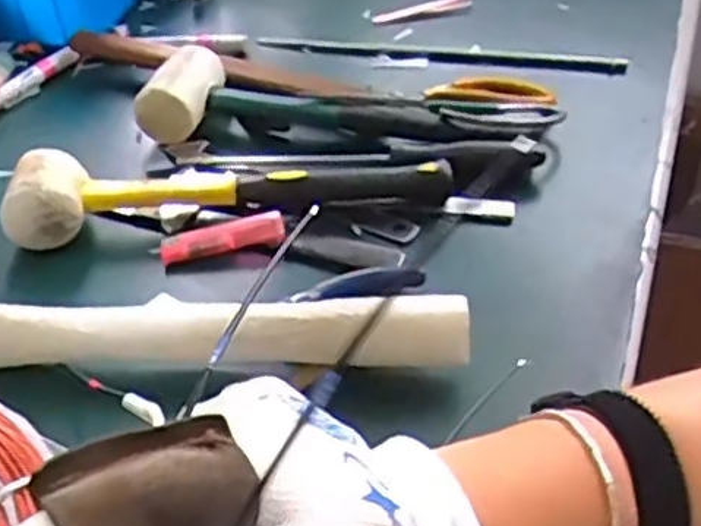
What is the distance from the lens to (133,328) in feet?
1.555

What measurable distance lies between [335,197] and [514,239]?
0.119 m

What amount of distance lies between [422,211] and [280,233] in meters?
0.093

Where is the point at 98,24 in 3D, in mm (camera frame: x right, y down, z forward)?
(-223, -211, 769)

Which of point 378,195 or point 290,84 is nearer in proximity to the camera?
point 378,195

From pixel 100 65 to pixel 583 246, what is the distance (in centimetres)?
43.2

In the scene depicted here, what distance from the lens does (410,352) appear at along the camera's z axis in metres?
0.464

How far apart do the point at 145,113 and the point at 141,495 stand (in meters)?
0.477

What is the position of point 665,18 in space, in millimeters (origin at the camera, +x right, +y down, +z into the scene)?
(277, -216, 788)

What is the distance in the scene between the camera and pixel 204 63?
0.660 meters

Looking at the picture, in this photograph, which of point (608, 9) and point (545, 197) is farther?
point (608, 9)

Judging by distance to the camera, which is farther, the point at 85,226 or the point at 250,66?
the point at 250,66

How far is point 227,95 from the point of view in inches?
25.90

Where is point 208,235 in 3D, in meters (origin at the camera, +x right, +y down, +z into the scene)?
(-0.090, -0.018, 0.557)

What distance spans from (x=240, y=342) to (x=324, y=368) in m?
0.046

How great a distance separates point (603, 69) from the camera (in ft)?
2.401

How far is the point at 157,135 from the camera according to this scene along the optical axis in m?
0.647

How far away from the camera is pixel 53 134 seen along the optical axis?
2.235 ft

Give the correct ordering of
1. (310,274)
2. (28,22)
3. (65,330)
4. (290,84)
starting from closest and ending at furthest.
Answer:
(65,330) < (310,274) < (290,84) < (28,22)

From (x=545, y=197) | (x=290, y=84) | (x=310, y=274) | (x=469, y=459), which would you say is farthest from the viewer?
(x=290, y=84)

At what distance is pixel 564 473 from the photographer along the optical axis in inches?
11.79

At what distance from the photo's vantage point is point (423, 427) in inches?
18.36

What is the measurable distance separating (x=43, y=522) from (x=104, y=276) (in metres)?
0.373
